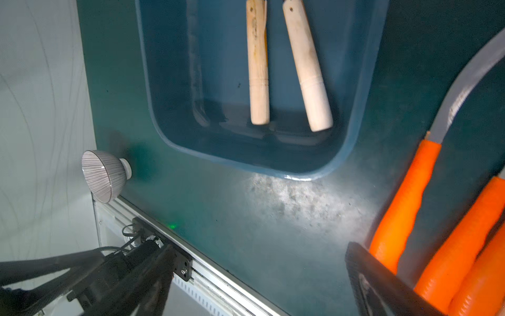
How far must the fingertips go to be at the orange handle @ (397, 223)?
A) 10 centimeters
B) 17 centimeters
B)
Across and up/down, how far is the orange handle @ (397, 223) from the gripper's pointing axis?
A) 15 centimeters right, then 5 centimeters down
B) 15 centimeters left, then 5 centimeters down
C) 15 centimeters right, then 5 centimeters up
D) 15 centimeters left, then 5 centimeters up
A)
